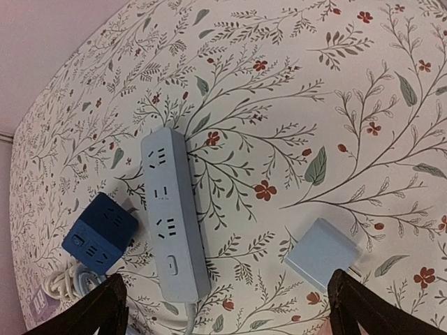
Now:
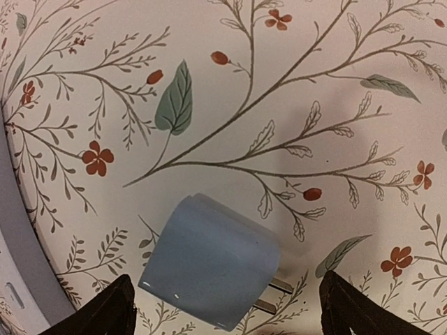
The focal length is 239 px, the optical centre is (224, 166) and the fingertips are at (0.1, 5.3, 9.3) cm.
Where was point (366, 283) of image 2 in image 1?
[403, 287]
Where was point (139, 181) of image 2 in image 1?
[289, 207]
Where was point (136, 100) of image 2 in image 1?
[295, 163]
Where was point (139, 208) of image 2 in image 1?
[286, 221]
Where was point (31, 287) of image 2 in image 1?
[192, 261]
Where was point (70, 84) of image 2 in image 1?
[250, 142]
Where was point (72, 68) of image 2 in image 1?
[252, 133]
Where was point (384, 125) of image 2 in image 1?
[423, 193]
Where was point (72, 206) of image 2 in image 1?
[239, 215]
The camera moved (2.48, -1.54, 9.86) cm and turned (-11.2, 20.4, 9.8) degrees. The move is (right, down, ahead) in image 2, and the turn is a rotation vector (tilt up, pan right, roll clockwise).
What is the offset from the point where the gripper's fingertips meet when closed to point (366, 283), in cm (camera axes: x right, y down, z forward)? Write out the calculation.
Match in image 1: (403, 287)
Lens distortion: too large to triangulate
Depth: about 9.7 cm
Right of the camera: about 7.3 cm
Down from the camera: about 6.0 cm
From the fingertips = (right, down, depth) - fingertips = (7.3, 6.0, 9.7) - (0.1, 5.3, 9.3) = (7.2, 0.7, 0.4) cm
Would the fingertips close on that exact spot? no
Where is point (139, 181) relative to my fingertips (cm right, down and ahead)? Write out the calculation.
Match in image 1: (289, 207)
Lens distortion: too large to triangulate
Depth: about 10.6 cm
Right of the camera: about -4.0 cm
Down from the camera: about 0.7 cm
From the fingertips = (right, down, depth) - fingertips = (-4.0, 0.7, 10.6) - (0.1, 5.3, 9.3) = (-4.1, -4.6, 1.3) cm
Would the fingertips close on that exact spot? no
